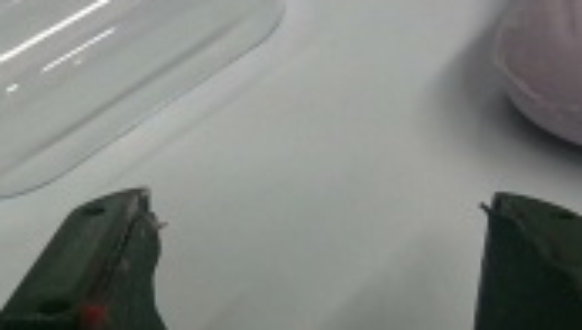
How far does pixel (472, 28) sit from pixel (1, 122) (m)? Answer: Approx. 0.102 m
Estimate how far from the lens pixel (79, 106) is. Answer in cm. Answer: Approx. 14.1 cm
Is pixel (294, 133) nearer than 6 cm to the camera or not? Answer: No
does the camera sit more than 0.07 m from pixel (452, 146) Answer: Yes
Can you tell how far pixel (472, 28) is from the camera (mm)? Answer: Approx. 167 mm
